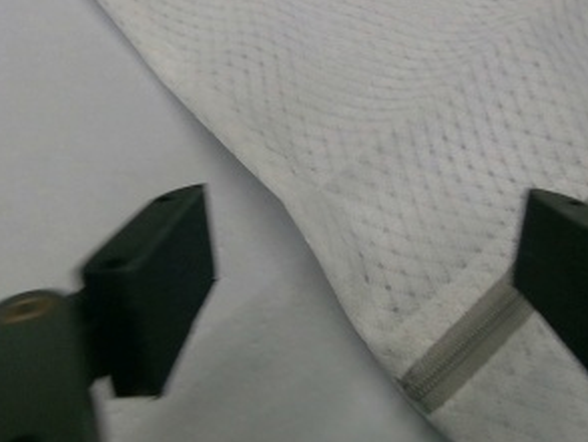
Which has the larger depth value, the surface at (492, 290) or the surface at (29, 320)?
=> the surface at (492, 290)
How far is the surface at (209, 51) beyond the surface at (484, 264) as seen from the camera?
=> approx. 48 mm
Give the depth of the surface at (436, 117) relative to the camera.
=> approx. 161 mm
